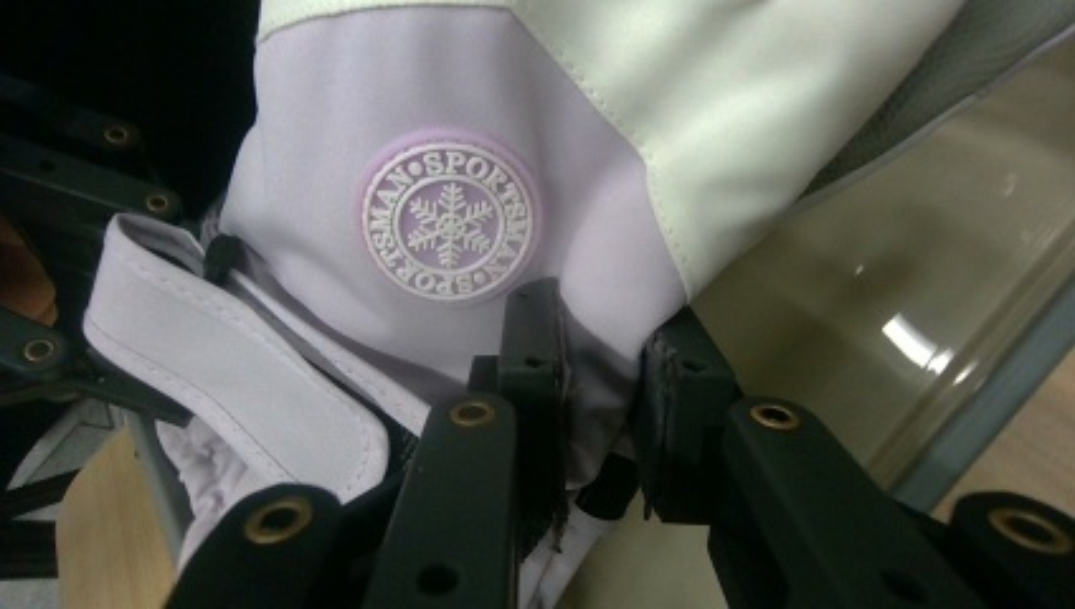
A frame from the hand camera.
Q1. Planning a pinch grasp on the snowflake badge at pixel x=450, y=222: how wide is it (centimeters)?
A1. roughly 2.8 centimeters

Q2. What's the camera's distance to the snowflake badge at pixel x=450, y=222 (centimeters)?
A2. Looks like 9.2 centimeters.

